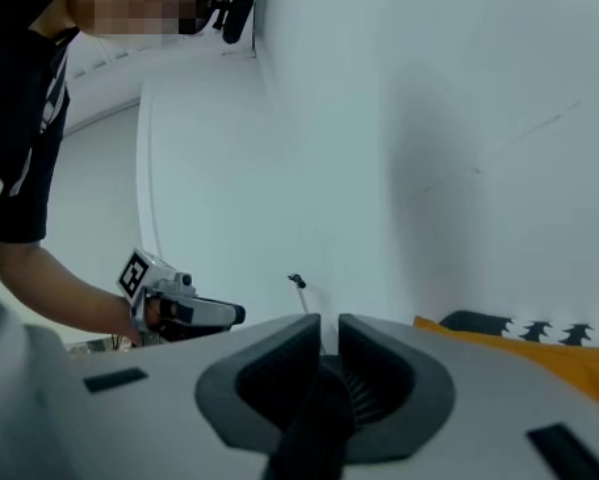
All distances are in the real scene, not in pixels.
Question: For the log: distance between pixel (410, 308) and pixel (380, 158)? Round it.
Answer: 45 centimetres.

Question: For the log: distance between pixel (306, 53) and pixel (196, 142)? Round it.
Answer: 90 centimetres.

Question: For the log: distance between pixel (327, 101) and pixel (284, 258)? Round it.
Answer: 86 centimetres.

